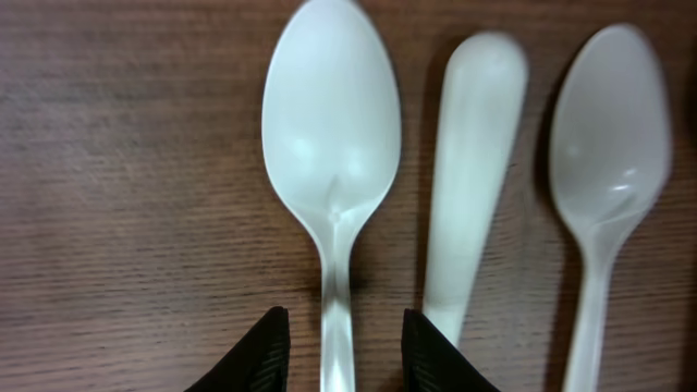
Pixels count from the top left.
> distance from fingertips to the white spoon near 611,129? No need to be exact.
~4 inches
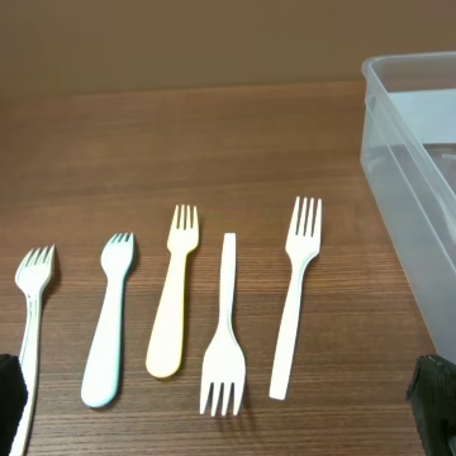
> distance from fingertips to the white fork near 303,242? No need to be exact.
~10 inches
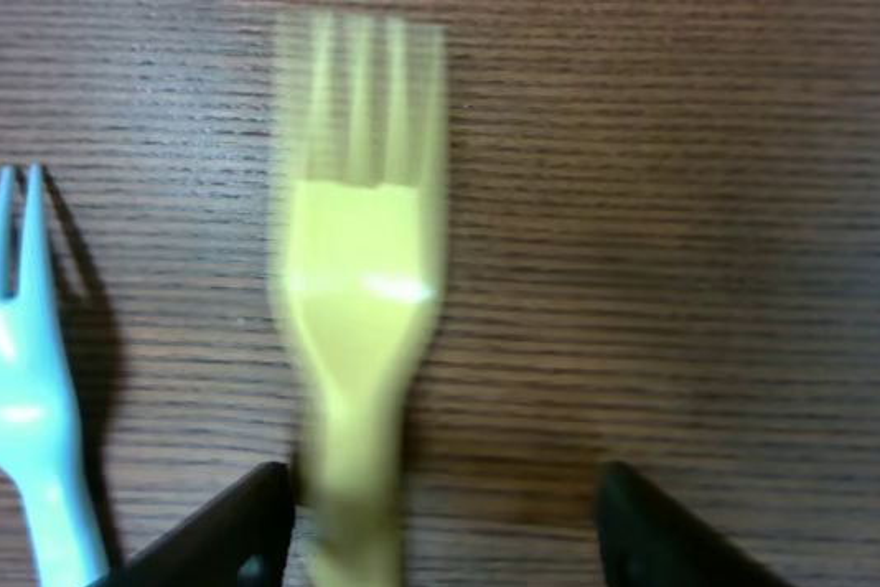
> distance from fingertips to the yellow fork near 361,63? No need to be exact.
~3 inches
